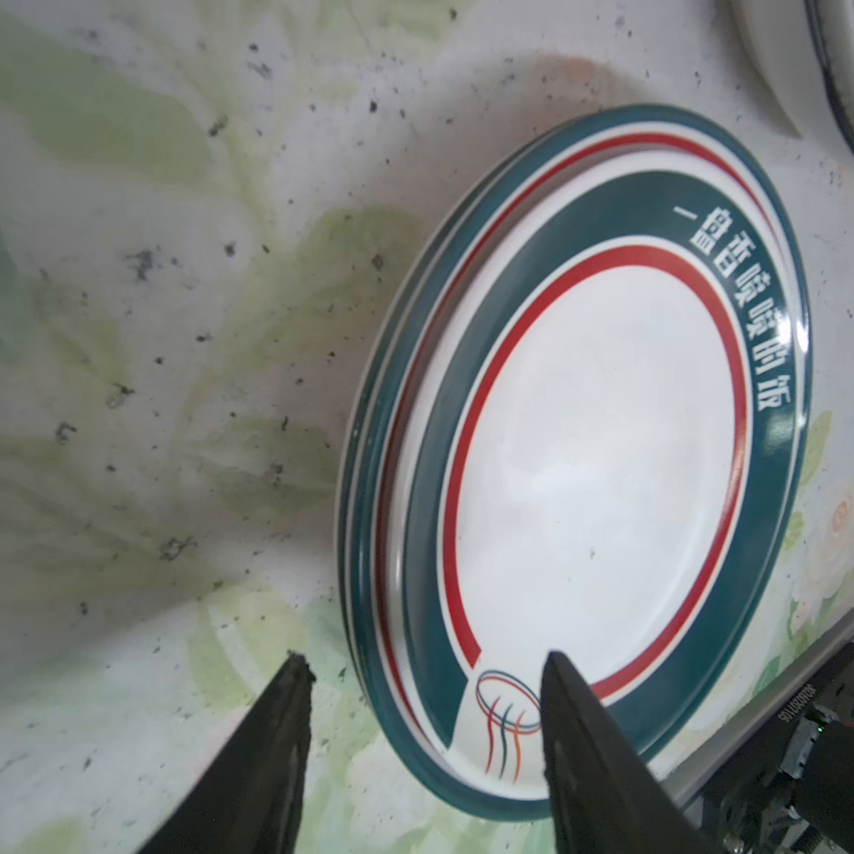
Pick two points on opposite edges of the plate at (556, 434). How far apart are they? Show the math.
True span ≈ 18.2 cm
Edge pixels: (469, 810), (675, 109)
Span in pixels = √((675 - 469)² + (810 - 109)²) = 731 px
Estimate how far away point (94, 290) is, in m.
0.09
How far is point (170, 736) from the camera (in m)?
0.12
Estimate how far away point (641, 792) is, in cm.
6.2
